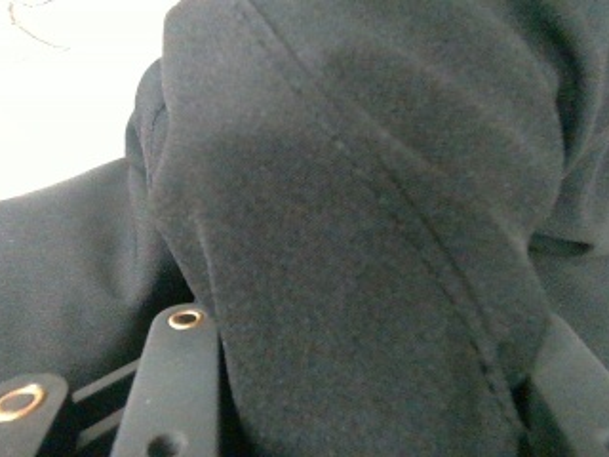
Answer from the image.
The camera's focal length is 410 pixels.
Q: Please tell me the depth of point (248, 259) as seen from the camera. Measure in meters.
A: Its depth is about 0.062 m.
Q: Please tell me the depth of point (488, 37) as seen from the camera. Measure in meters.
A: Its depth is about 0.067 m.
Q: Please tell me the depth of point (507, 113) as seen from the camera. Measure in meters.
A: Its depth is about 0.067 m.
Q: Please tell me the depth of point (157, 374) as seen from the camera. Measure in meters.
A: Its depth is about 0.067 m.
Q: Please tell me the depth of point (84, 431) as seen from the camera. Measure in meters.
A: Its depth is about 0.067 m.
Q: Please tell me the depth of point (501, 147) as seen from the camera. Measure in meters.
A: Its depth is about 0.066 m.
